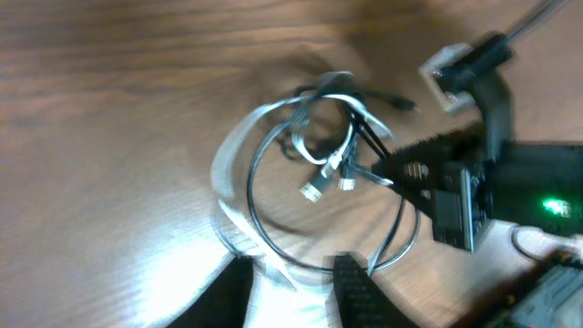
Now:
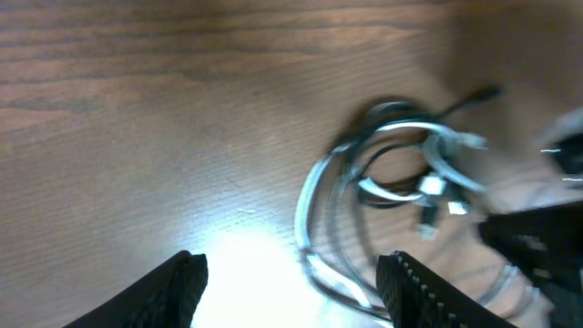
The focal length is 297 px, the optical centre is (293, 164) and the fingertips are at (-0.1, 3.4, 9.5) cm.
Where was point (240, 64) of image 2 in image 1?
[177, 78]
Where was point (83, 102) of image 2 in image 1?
[26, 119]
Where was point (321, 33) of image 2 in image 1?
[247, 49]
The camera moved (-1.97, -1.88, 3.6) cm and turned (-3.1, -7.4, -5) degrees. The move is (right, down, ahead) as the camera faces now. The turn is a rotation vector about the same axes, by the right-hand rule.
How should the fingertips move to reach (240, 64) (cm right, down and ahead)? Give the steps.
In image 1: (177, 78)
Lens distortion: small, but the parallax is too slight for a reliable depth
Estimated depth ≈ 22.5 cm
Right of the camera = (x - centre x) × depth / focal length = (240 - 293) × 22.5 / 297 = -4.0 cm
Down from the camera = (y - centre y) × depth / focal length = (64 - 164) × 22.5 / 297 = -7.6 cm
Offset = (right, down, depth) - fingertips = (-4.0, -7.6, 22.5) - (-0.1, 3.4, 9.5) = (-3.9, -11.0, 13.0) cm
Between the fingers? no
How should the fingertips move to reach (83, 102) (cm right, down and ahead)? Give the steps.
In image 1: (26, 119)
Lens distortion: small
Without the rotation = (26, 119) rotated by (3.1, 7.4, 5) degrees = (91, 88)
Shift in y = 88 - 102 = -14 px
Pixels from centre = 88 - 164 = -76 px
Depth = (focal length × move down - pixels from centre × move ahead) / shift = (297 × (-1.88) - (-76) × 3.6) / (-14) = (-558.36 - (-273.6)) / (-14) = -284.76 / (-14) = 20.3 cm
Right of the camera ≈ -14.6 cm
Down from the camera ≈ -4.3 cm
Offset = (right, down, depth) - fingertips = (-14.6, -4.3, 20.3) - (-0.1, 3.4, 9.5) = (-14.5, -7.7, 10.8) cm
Between the fingers? no
